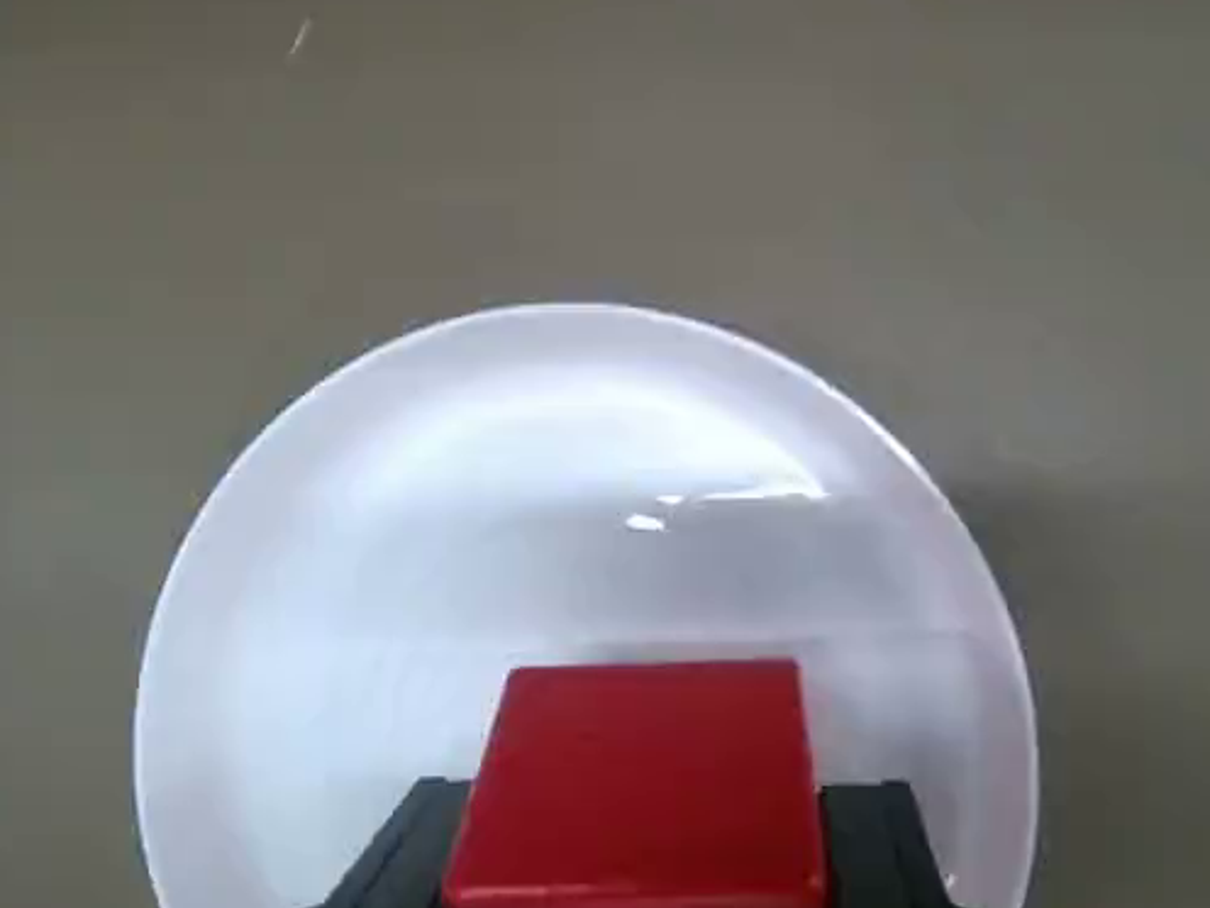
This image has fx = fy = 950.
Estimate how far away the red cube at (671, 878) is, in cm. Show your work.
True span ≈ 4.6 cm
Edge pixels: (445, 878), (828, 878)
Apparent span = 828 - 445 = 383 px
Depth = focal length * true span / apparent span = 950 * 4.6 / 383 = 11.4 cm
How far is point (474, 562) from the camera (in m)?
0.202
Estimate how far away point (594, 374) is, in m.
0.195
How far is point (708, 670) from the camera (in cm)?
15.6
